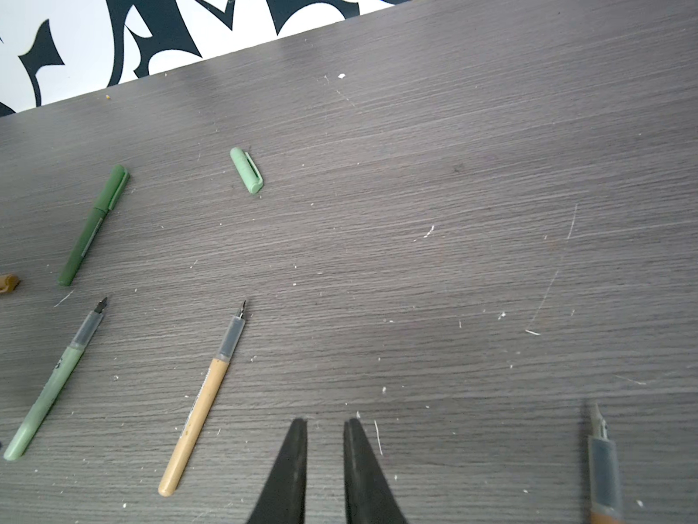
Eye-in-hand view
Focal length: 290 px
Depth reading at the surface at (446, 332)? Answer: Approximately 19.5 centimeters.
What is the distance between the camera and the surface at (222, 353)? Answer: 20.5 centimeters or so.
I'd like to know which is nearer the camera: the surface at (343, 56) or the surface at (340, 214). Answer: The surface at (340, 214) sits closer.
How far does the surface at (189, 479) lie from the point of view of this shot? Answer: I'd estimate 18.1 centimeters.
Quick one: depth of the surface at (182, 456)? Answer: 18.1 centimeters or so.
